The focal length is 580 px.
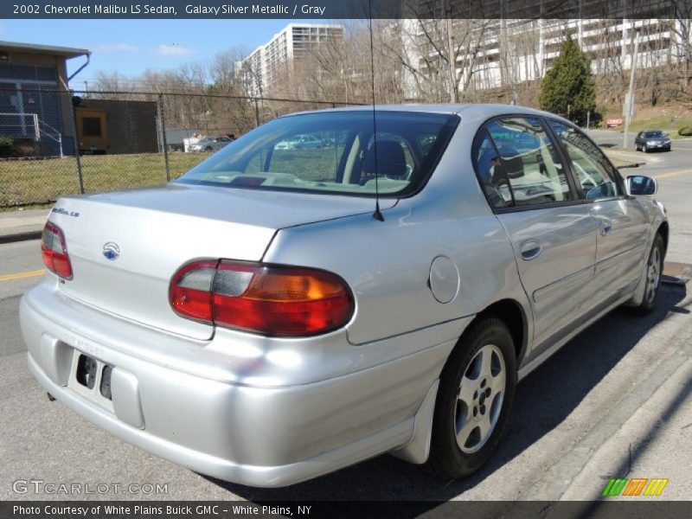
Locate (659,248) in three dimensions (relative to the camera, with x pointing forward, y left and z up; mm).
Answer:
(4961, -2668, 92)

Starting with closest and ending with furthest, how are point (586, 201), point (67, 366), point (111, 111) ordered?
point (67, 366) < point (586, 201) < point (111, 111)

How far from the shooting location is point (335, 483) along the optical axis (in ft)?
8.60

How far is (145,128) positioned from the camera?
40.6 meters

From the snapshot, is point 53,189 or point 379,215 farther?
point 53,189

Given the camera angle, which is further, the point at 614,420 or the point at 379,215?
the point at 614,420

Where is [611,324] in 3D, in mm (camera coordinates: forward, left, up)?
(4789, -2178, -537)

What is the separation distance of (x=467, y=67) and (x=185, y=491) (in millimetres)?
28328

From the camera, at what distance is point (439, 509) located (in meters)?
2.44

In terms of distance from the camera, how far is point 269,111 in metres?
24.2

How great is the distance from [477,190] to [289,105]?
25.8m

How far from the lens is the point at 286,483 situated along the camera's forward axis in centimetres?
190

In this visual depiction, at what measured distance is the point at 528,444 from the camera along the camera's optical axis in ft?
9.75

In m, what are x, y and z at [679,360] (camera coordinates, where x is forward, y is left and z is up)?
(3.90, -2.23, -0.67)

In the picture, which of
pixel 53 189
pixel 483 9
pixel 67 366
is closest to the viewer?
pixel 67 366

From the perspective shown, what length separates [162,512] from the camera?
2416 millimetres

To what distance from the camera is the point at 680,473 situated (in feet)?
8.64

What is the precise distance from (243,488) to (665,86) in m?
86.3

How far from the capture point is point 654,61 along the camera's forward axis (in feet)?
261

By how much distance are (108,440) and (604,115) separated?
83019mm

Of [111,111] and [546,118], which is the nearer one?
[546,118]

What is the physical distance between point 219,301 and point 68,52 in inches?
1518

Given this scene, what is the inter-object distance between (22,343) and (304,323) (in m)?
3.42
